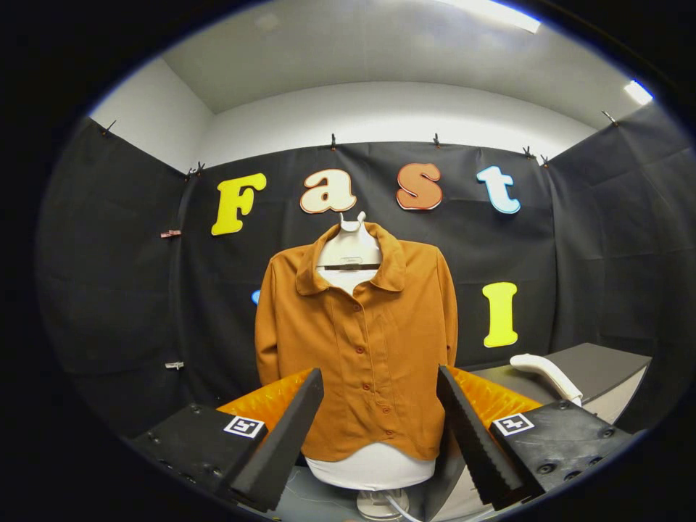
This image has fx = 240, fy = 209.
**What's the z-distance of the surface at (229,143) from the camera (m)?**
1.060

**Depth of the white garment steamer seen at (549,375) from the viewer (m)?**
0.299

**If I drew a straight line from the surface at (330,195) to the white garment steamer seen at (549,375), how long would it be (m)?**
0.976

**Let me check the distance from the surface at (190,235) to the surface at (346,271). Use m.**
0.860

**So which is further, the surface at (190,235) or the surface at (310,311)?**
surface at (190,235)

**Depth reading at the surface at (346,271) (m)?**
0.476

**Between the surface at (376,344) and the surface at (350,131), which is at greater depth?**
surface at (350,131)

**Give me the range from the camera to the surface at (330,195). Use m.**
0.925

